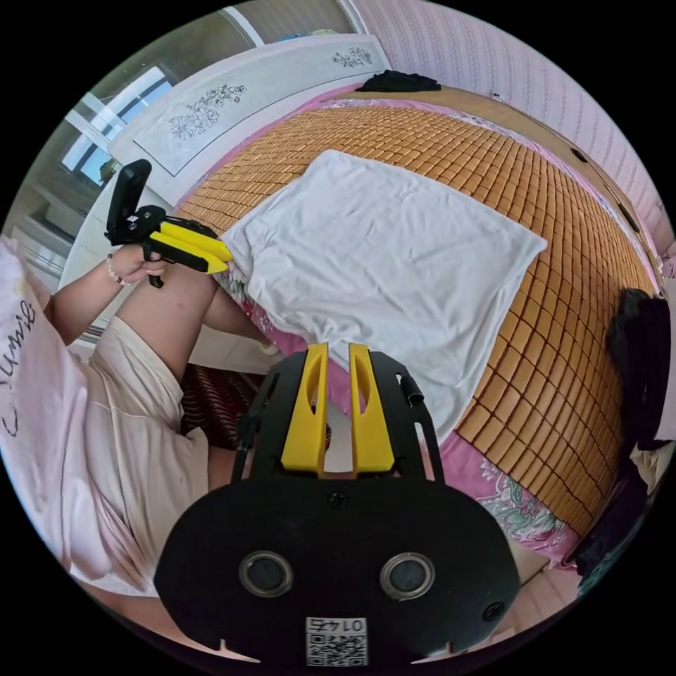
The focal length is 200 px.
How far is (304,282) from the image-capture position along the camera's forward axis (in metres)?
0.26

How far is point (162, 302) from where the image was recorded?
11.88 inches

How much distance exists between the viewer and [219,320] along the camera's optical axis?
1.429ft

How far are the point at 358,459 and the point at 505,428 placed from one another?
0.701 ft

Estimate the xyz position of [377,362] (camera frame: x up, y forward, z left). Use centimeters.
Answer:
(-0.9, 9.9, -2.0)

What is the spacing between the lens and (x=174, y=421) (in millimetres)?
249

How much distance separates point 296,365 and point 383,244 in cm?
22.2

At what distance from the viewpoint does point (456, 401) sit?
17.9 cm

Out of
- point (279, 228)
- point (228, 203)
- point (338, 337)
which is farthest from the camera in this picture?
point (228, 203)

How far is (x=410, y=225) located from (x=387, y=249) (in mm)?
58

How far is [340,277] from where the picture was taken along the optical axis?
9.79 inches

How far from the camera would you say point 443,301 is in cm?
20.4

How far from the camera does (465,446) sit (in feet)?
0.56

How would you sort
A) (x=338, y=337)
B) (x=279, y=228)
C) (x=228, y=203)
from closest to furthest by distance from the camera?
(x=338, y=337) → (x=279, y=228) → (x=228, y=203)

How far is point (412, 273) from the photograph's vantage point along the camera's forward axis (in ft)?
0.73

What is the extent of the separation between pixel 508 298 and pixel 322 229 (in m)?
0.28

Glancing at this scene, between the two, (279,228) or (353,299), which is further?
(279,228)

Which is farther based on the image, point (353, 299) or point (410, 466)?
point (353, 299)

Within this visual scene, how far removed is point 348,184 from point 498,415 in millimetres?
418

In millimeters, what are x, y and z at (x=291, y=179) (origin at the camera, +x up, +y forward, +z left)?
(365, 340, 102)

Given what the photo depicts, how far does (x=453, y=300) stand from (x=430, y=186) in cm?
22.6

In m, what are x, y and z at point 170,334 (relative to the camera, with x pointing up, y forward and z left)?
(0.019, 0.302, 0.322)

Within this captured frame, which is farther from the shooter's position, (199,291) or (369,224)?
(199,291)
